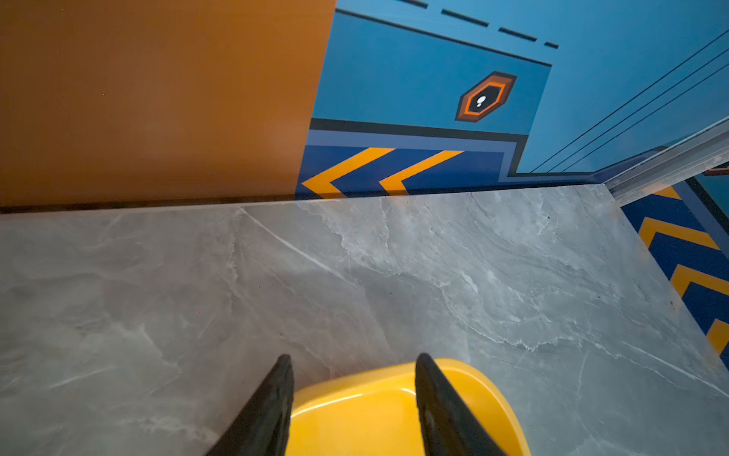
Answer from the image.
> Could you work out the distance between the yellow tub located at <473, 371> and the spot at <70, 369>?
23.2 centimetres.
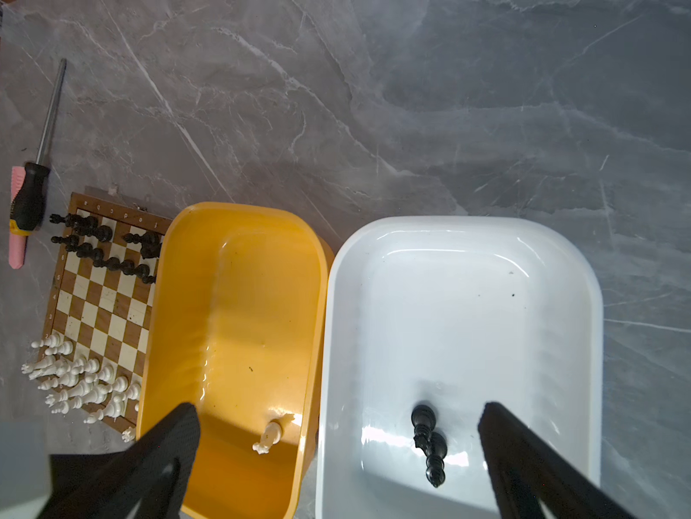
> Could you work out the distance between the spot at <444, 59> and the square brown-and-cream chessboard located at <110, 315>?
44.8 centimetres.
